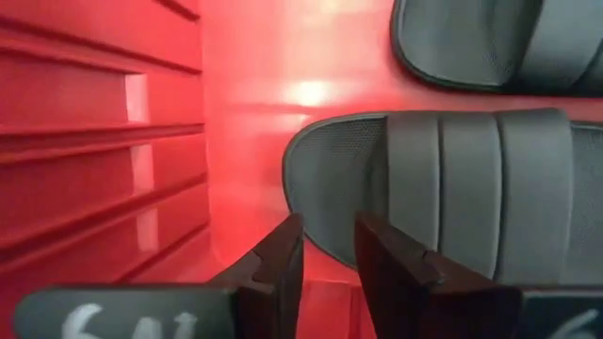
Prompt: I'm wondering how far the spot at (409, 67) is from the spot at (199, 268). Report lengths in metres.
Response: 0.164m

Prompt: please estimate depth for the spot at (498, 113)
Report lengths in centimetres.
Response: 13.0cm

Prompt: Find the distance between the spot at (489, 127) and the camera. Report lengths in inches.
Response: 5.0in

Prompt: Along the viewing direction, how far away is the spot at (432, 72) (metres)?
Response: 0.156m

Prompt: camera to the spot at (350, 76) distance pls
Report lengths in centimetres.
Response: 17.7cm

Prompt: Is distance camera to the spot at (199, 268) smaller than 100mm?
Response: nope

